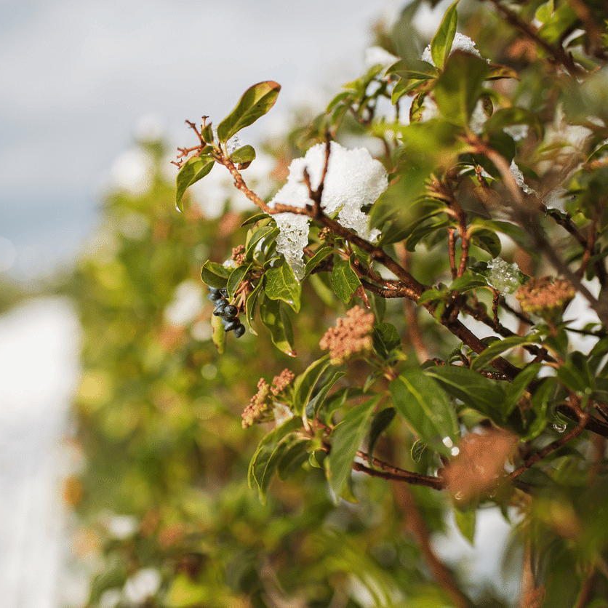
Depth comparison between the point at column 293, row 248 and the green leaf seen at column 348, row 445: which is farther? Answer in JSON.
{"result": "point at column 293, row 248"}
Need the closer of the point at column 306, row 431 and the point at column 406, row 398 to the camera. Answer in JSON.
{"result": "point at column 406, row 398"}
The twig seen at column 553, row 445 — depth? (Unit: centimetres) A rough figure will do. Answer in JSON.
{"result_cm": 34}
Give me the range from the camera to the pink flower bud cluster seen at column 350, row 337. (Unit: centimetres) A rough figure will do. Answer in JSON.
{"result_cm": 31}
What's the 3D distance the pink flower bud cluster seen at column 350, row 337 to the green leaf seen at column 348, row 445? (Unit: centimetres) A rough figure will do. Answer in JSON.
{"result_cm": 6}
